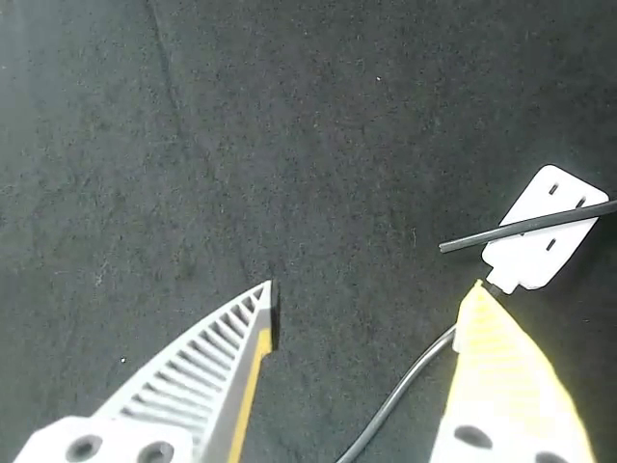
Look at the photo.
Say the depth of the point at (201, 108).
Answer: I'd estimate 282 mm.
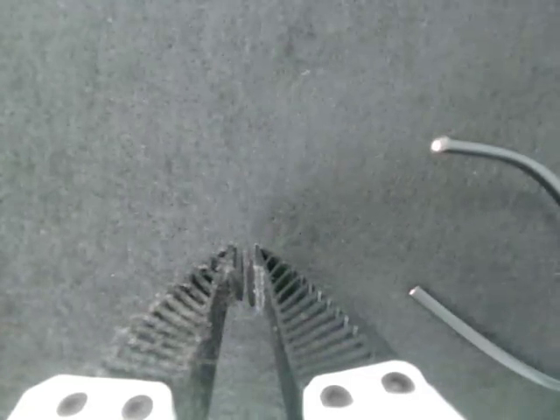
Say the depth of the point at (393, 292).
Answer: I'd estimate 143 mm.
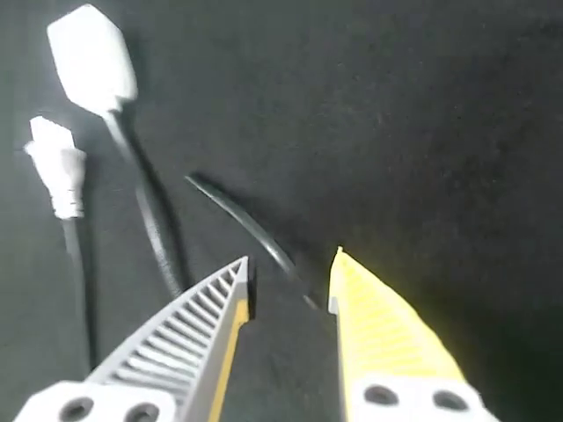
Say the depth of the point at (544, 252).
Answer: I'd estimate 144 mm.
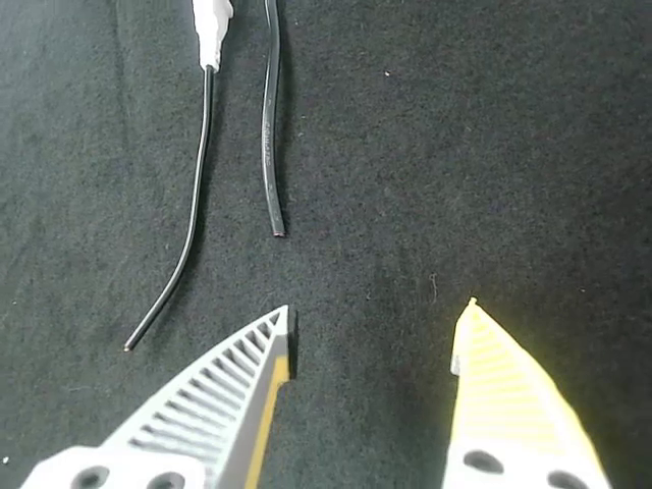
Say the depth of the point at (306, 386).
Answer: I'd estimate 164 mm.
